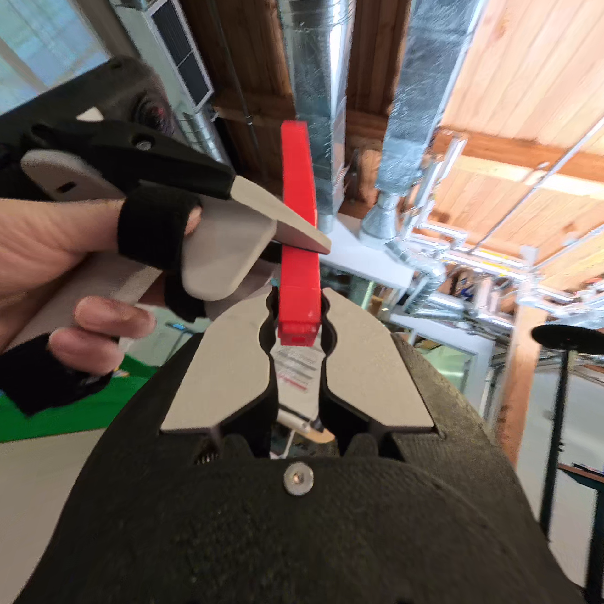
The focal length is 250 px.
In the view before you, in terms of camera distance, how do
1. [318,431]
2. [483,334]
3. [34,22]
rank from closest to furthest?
[318,431], [34,22], [483,334]

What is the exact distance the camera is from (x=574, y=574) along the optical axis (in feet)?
11.260

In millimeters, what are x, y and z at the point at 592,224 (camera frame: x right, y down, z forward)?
(2674, -717, 2332)

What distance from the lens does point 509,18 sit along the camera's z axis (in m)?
1.589

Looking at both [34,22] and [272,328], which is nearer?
[272,328]

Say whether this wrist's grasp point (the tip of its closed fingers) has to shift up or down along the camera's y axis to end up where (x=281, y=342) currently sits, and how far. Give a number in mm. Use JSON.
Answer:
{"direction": "down", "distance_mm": 26}

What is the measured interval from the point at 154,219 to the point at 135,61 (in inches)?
5.06

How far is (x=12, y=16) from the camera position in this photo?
1785 millimetres

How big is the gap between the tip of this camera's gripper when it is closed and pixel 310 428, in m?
0.532

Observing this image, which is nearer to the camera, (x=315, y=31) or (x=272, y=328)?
(x=272, y=328)

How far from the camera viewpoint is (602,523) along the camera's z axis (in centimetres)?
160.6

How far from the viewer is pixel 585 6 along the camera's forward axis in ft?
4.710

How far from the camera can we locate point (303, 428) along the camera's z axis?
572 millimetres

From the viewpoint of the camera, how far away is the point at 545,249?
288.0cm

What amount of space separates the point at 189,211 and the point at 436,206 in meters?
3.642

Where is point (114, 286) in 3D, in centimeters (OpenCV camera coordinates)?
(-8.6, -0.7, 11.6)

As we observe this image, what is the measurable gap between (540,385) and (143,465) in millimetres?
5999

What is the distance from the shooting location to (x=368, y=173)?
10.179 feet

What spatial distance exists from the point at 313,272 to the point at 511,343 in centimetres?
353.9

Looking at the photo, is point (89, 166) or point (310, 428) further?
point (310, 428)

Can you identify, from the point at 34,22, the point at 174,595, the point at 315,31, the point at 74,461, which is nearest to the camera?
the point at 174,595

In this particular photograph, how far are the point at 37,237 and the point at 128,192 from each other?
0.127 feet

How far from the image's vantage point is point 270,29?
2.185 metres

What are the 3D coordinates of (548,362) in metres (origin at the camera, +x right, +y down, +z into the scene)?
(3.219, 0.788, 3.313)

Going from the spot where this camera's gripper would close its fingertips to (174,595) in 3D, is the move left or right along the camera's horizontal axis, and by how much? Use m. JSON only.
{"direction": "left", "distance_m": 0.018}

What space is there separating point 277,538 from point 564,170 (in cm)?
302.3

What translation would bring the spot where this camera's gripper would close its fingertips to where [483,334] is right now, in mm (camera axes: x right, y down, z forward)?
(2811, 510, 3774)
